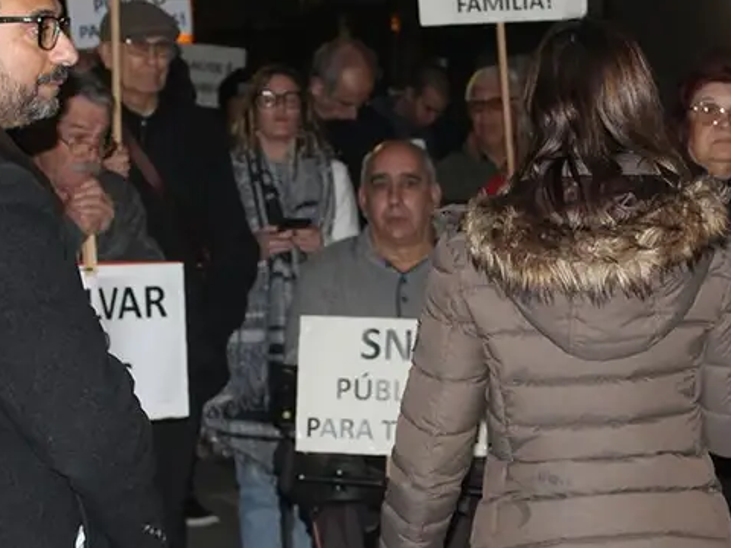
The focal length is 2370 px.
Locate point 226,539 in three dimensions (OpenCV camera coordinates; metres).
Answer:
(-0.70, 1.34, 11.92)

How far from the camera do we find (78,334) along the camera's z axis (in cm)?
382

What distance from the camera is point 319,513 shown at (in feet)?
24.5

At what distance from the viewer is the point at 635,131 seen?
4524mm

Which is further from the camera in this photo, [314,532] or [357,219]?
[357,219]

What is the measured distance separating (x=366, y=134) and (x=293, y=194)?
2.49m

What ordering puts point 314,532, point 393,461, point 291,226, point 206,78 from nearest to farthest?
1. point 393,461
2. point 314,532
3. point 291,226
4. point 206,78

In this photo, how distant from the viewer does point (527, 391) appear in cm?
447

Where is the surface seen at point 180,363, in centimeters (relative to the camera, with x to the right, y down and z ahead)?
(-59, 28, 753)

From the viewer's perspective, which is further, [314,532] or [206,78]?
[206,78]

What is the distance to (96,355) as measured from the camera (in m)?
3.85

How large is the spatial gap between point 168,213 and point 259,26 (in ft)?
139

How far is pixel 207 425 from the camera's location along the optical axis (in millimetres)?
9394

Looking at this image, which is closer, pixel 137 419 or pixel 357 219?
pixel 137 419

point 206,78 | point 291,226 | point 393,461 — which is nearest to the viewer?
point 393,461

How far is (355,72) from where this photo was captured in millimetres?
12306

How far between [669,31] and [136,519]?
64.2ft

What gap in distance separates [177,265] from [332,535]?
98 centimetres

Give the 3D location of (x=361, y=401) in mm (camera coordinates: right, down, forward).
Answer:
(-12, 392, 7284)

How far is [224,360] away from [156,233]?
0.71 m

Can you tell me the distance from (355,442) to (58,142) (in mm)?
1402

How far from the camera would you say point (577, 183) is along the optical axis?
4.47 meters

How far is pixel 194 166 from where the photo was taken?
8914mm
